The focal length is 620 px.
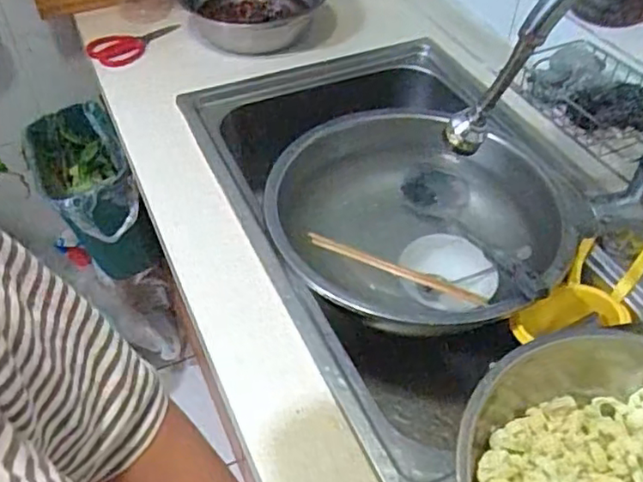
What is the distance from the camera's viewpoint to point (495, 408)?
1.758 ft

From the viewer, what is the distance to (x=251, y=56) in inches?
41.26

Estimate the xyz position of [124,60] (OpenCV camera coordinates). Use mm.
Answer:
(-333, -304, 1029)

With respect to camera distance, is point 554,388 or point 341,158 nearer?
point 554,388

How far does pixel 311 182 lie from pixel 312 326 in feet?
0.915

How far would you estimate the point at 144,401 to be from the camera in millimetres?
324

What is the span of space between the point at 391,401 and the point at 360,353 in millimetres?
74

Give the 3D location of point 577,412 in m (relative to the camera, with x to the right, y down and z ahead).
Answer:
(0.224, 0.151, 0.544)

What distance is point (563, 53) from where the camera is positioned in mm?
757

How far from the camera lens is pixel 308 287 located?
698 millimetres

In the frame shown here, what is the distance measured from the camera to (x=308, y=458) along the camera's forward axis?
0.557 m

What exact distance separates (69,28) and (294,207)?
63.9cm

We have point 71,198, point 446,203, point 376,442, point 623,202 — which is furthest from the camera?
point 71,198

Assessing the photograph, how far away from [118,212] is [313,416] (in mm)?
622

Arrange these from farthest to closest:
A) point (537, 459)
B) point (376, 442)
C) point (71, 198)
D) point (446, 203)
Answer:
point (71, 198)
point (446, 203)
point (376, 442)
point (537, 459)

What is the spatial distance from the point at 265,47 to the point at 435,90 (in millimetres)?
296

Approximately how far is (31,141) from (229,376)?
2.750 feet

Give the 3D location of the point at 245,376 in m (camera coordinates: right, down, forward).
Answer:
(-0.075, 0.133, 0.606)

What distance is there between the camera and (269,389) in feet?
1.963

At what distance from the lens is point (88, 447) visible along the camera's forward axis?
29.4cm

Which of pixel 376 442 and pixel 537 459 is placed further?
pixel 376 442

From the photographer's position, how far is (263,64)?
1030 mm

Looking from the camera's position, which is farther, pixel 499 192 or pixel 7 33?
pixel 7 33
